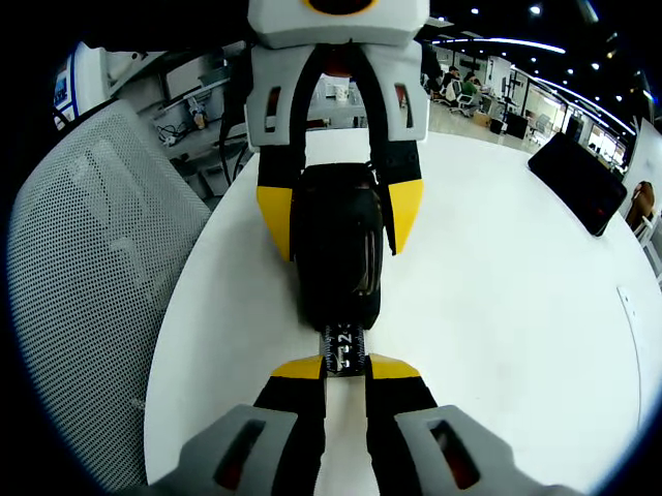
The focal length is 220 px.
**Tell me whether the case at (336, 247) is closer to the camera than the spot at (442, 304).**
Yes

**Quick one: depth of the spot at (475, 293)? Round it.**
Around 15 centimeters

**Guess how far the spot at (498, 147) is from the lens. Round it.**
Around 39 centimeters

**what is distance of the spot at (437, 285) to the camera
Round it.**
Around 16 centimeters

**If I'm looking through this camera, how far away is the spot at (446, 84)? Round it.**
Around 335 centimeters

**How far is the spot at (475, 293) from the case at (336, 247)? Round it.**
Around 13 centimeters

